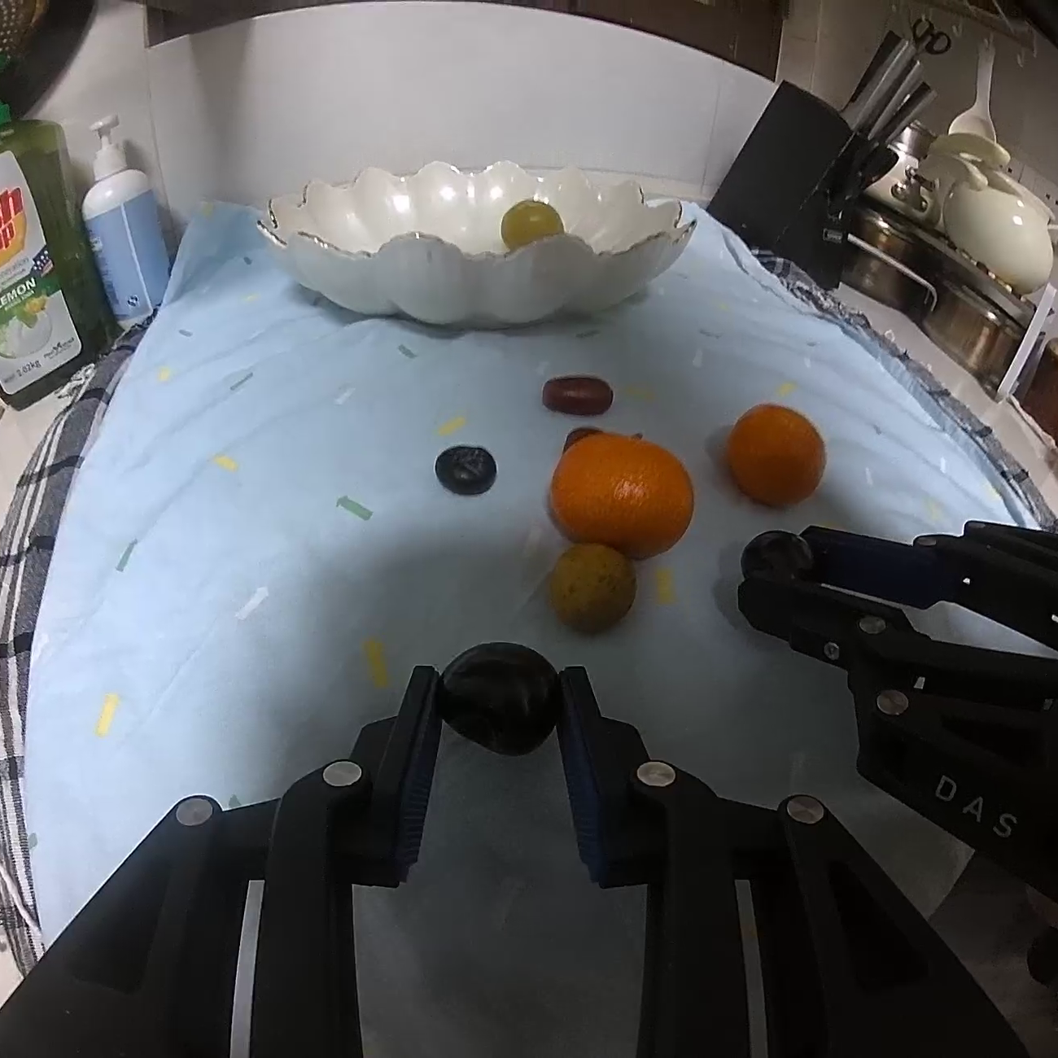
Q1. Is the orange fruit @ x=623, y=494 less than 2 cm in width?
A1. no

Q2. Moving the orange fruit @ x=623, y=494 toward the white scalloped bowl @ x=351, y=255: is that a move to the left or to the right in this view?
A2. left

Q3. Up or down in the image: which way must the white scalloped bowl @ x=351, y=255 move to reach the orange fruit @ x=623, y=494?
A3. down

